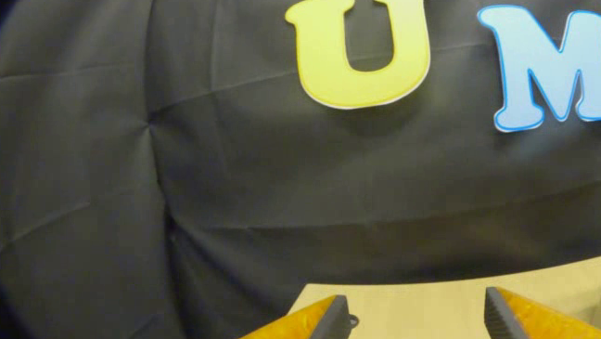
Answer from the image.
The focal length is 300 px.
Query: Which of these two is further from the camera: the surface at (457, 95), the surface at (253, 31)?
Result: It would be the surface at (253, 31).
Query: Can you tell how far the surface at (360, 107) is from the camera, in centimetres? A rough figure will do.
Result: Around 78 cm.
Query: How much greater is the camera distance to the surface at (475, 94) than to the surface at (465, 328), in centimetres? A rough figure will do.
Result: That's about 14 cm.
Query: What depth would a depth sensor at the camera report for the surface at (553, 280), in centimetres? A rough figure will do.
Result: About 50 cm from the camera.
